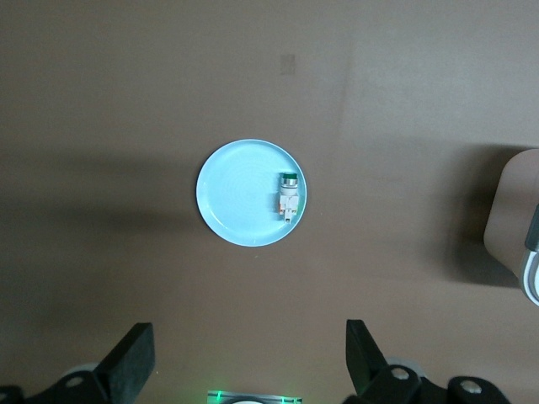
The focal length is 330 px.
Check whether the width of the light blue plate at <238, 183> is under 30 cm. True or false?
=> True.
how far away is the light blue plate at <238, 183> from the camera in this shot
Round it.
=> ~56 cm.
